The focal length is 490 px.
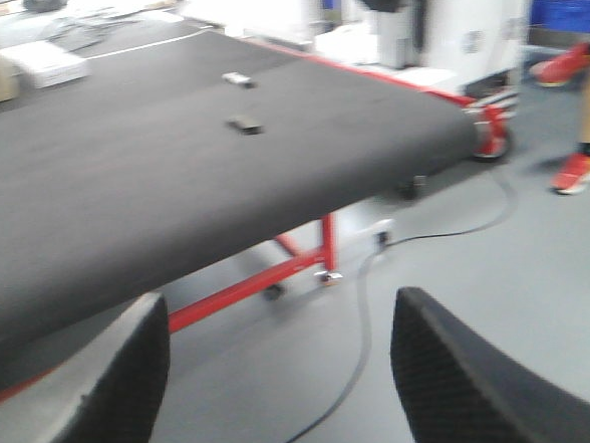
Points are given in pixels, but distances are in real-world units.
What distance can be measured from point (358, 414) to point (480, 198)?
4.353ft

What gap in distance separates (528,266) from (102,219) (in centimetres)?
173.7

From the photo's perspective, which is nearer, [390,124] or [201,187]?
[201,187]

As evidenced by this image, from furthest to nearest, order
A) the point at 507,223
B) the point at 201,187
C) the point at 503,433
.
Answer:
1. the point at 507,223
2. the point at 201,187
3. the point at 503,433

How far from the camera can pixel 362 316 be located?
181.7 centimetres

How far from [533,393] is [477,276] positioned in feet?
6.462

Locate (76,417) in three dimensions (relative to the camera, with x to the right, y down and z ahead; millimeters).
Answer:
(-30, 27, 70)

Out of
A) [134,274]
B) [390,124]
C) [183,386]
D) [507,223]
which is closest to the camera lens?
[134,274]

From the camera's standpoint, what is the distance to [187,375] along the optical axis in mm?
1629

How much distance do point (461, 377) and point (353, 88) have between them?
0.946 meters

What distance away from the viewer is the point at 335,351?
169.1 cm

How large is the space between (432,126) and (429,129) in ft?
0.036

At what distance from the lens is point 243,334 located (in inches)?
69.80

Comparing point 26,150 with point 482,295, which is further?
point 482,295

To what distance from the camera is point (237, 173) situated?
74.3 cm

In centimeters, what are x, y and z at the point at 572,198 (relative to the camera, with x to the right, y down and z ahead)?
(127.0, -10.8, 231.9)

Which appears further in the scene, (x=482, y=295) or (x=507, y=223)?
(x=507, y=223)

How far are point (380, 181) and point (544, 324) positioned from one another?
123.6 centimetres

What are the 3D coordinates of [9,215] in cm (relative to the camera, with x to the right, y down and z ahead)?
(-40.9, -0.9, 70.4)

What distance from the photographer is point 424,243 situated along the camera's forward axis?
214.2 cm

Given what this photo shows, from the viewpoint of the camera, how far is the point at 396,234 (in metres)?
2.227

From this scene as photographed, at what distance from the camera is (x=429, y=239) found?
2171 millimetres

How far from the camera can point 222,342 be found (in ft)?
5.751
